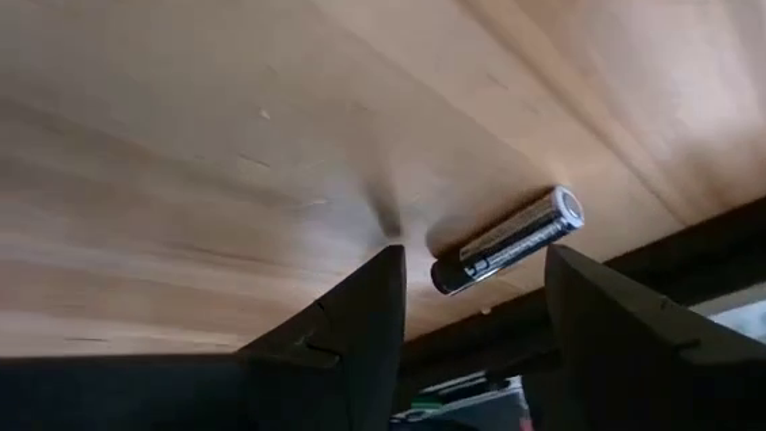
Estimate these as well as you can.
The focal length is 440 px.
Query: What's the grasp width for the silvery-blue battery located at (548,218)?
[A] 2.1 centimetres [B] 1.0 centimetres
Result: [B] 1.0 centimetres
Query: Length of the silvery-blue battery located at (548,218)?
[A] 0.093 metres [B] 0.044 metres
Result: [B] 0.044 metres
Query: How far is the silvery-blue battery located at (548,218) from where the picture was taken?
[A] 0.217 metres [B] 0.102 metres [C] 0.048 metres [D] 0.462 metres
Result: [B] 0.102 metres
